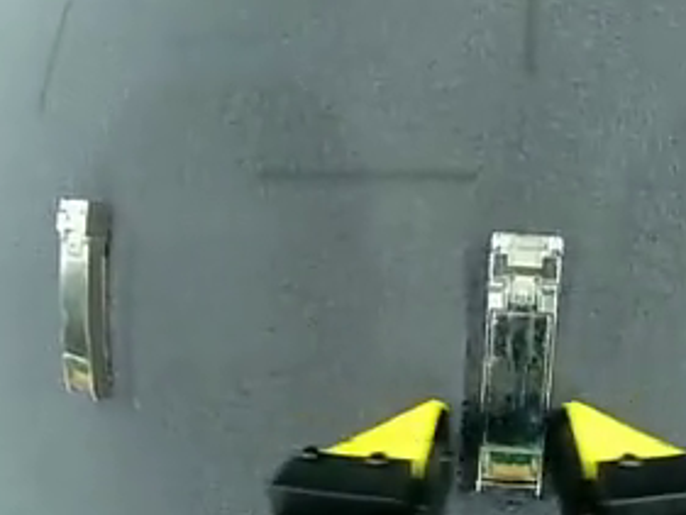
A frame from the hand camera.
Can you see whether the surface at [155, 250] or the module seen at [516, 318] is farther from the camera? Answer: the surface at [155, 250]
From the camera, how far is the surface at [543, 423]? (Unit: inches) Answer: 4.0 inches
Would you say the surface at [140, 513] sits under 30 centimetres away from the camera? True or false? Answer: true
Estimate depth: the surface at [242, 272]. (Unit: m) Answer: 0.130 metres
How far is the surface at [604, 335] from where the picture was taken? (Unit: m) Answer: 0.100 metres
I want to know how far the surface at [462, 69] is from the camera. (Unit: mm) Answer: 111 millimetres
